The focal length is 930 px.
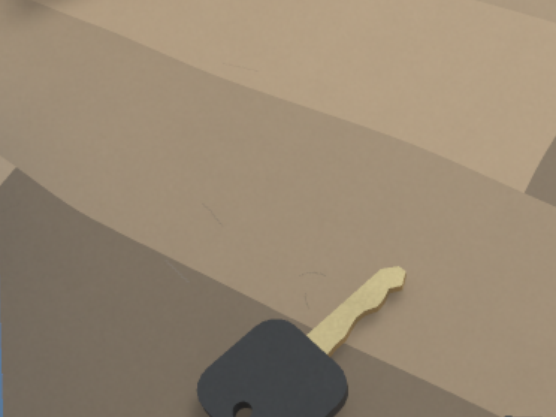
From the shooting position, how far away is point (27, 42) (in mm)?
270

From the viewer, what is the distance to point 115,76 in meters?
0.254

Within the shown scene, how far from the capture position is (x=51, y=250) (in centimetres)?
22.1

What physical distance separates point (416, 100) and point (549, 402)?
83 millimetres

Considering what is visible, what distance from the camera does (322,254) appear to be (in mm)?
206

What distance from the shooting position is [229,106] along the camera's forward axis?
0.239 meters

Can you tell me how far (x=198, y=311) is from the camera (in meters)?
0.203

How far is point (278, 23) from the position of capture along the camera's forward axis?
10.04 inches

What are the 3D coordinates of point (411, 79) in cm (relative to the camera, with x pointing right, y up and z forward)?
(3.4, 3.2, 23.3)

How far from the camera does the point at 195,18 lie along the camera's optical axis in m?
0.263

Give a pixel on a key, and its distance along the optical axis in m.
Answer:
(287, 377), 0.186 m

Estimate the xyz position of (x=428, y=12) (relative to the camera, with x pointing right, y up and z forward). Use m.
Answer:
(0.040, 0.052, 0.247)

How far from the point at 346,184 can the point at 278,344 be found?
0.045 metres
